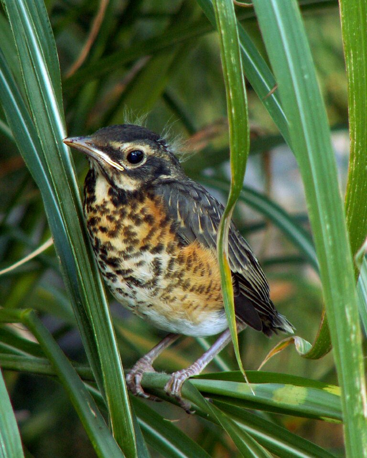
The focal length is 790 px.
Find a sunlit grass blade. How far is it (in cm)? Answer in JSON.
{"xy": [263, 393], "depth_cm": 40.0}
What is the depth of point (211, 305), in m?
0.549
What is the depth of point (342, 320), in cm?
33.3
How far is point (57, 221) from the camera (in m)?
0.444
